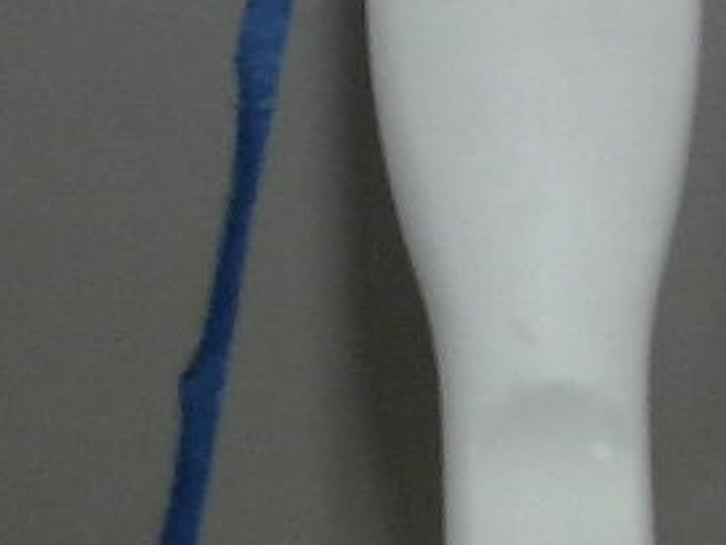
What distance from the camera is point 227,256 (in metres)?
0.245

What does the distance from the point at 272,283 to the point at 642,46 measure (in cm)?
10.1

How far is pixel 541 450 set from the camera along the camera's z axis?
158mm

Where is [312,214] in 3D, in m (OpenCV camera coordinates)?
(-0.010, -0.011, 0.241)

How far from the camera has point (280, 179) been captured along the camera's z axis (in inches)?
9.51

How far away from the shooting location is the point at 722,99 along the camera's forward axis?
222 millimetres

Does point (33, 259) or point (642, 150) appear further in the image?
point (33, 259)

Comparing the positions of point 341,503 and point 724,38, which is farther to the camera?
point 341,503

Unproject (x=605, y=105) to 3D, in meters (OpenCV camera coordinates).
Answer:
(0.033, -0.023, 0.164)

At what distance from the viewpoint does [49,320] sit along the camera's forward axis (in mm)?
255

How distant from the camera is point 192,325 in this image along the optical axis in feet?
0.814

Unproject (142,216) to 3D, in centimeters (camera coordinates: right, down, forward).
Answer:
(-4.4, -1.1, 24.9)

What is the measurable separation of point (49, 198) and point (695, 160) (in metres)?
0.128

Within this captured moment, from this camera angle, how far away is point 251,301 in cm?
24.5

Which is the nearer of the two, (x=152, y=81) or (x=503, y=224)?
(x=503, y=224)

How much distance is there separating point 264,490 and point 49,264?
63 millimetres

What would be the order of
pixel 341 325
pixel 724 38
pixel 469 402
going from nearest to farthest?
pixel 469 402, pixel 724 38, pixel 341 325

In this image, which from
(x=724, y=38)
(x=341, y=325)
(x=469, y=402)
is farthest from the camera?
(x=341, y=325)

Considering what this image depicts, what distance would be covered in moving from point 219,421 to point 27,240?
5.4cm

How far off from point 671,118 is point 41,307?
5.55 inches

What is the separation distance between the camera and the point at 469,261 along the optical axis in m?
0.165

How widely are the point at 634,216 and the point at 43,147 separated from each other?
13.5 centimetres

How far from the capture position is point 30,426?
0.258m
